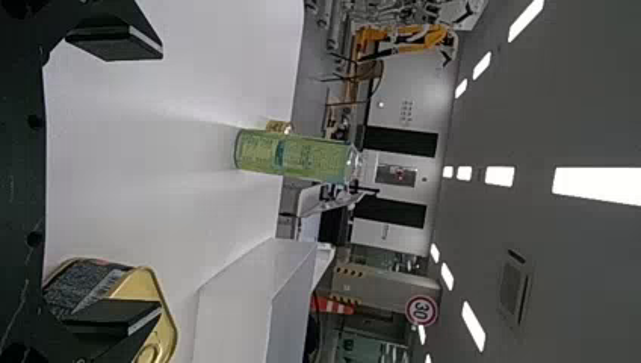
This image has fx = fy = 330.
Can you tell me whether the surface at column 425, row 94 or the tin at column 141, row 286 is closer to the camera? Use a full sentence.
Looking at the surface at column 425, row 94 and the tin at column 141, row 286, what sits nearer the lens is the tin at column 141, row 286.
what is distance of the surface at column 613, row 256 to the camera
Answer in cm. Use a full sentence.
Judging by eye, the surface at column 613, row 256 is 252cm from the camera.
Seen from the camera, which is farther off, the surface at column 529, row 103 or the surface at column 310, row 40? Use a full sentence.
Between the surface at column 529, row 103 and the surface at column 310, row 40, the more distant from the lens is the surface at column 529, row 103.
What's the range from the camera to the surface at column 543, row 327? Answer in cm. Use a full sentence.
Measured from the camera, the surface at column 543, row 327 is 324cm away.
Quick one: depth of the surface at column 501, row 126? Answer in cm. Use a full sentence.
The z-distance from the camera to the surface at column 501, row 126 is 506cm.
